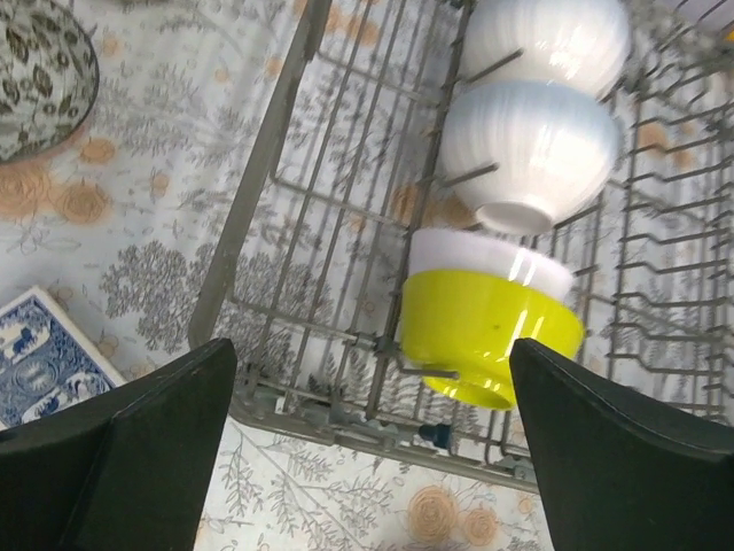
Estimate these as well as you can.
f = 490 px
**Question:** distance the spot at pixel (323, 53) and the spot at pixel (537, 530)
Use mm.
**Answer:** 422 mm

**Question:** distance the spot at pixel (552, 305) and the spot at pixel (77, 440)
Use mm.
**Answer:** 236 mm

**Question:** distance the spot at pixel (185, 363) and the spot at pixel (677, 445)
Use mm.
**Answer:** 102 mm

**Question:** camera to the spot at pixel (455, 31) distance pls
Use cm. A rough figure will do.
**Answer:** 45 cm

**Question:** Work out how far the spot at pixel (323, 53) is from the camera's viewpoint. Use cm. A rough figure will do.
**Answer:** 41 cm

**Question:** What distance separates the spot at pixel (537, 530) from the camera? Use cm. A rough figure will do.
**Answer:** 38 cm

